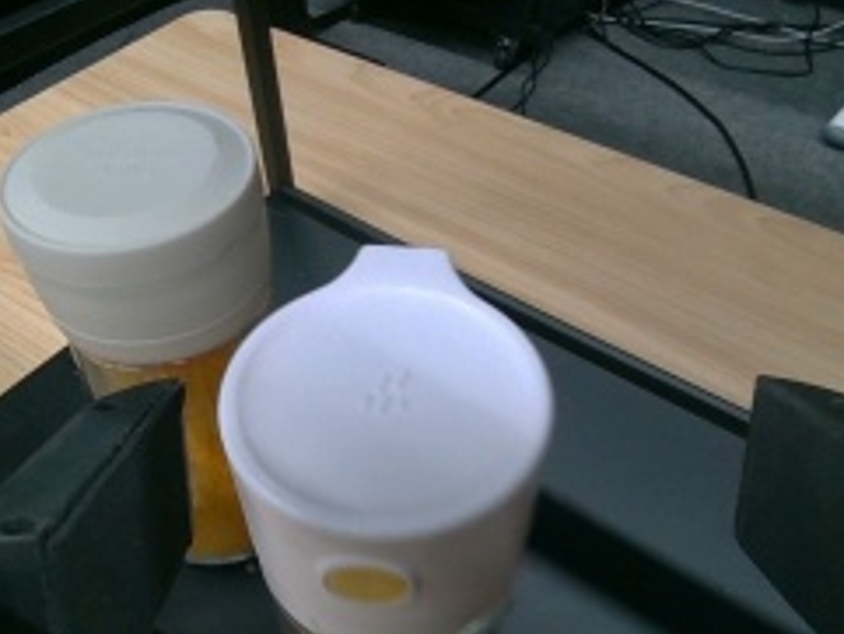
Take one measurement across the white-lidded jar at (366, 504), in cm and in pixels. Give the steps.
Actual size ≈ 5.4 cm
Edges: (252, 538), (545, 452)
Size in pixels = √((545 − 252)² + (538 − 452)²) = 305 px
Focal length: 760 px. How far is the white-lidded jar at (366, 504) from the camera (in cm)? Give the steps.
Distance from the camera = focal length × actual size / size in pixels = 760 × 5.4 / 305 = 13.5 cm
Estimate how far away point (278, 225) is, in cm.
36.6
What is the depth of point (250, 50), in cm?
32.1
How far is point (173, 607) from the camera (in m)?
0.24
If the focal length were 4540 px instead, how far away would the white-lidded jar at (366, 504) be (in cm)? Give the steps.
Distance from the camera = focal length × actual size / size in pixels = 4540 × 5.4 / 305 = 80.4 cm
